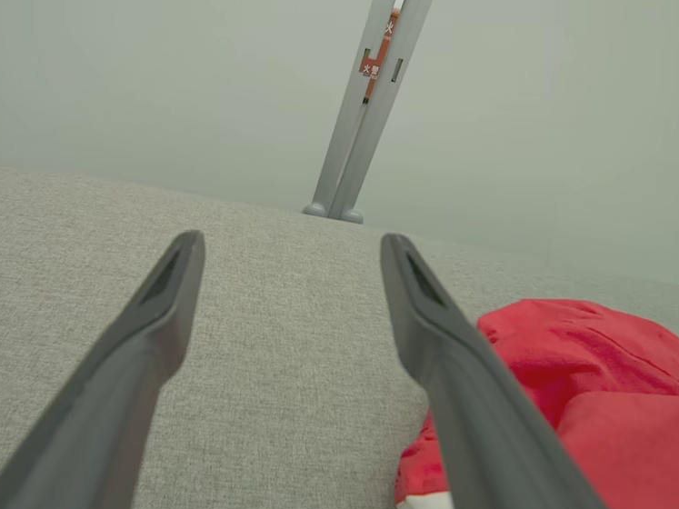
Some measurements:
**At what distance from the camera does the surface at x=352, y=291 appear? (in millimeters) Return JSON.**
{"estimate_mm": 343}

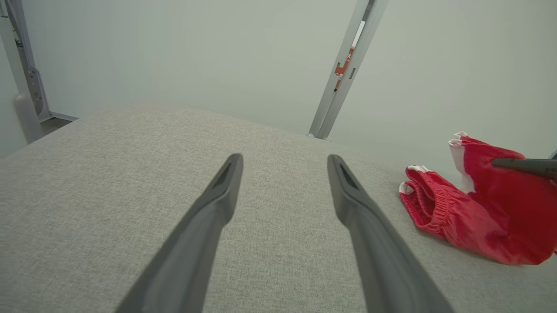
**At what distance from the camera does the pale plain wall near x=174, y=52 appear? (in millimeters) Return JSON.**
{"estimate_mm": 657}

